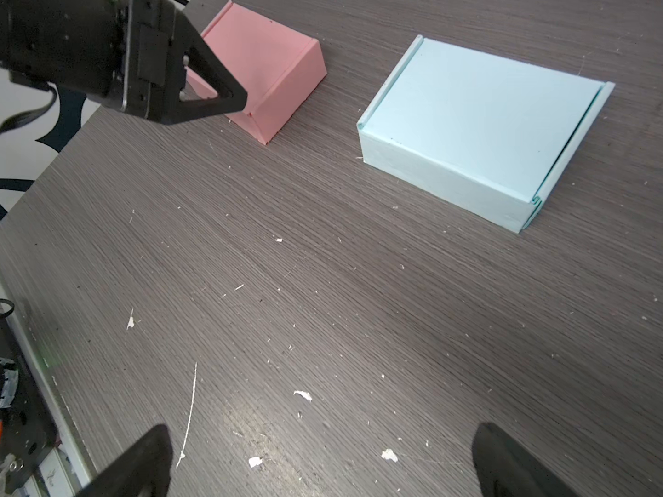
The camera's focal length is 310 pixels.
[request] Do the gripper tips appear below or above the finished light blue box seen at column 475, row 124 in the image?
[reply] below
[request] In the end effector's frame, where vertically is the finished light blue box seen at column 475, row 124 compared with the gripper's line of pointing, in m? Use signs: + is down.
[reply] -0.070
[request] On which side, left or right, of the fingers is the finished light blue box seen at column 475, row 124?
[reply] right
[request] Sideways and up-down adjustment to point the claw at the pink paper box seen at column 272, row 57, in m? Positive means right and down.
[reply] [-0.051, -0.122]
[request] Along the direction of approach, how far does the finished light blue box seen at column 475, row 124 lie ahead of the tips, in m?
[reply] 0.191
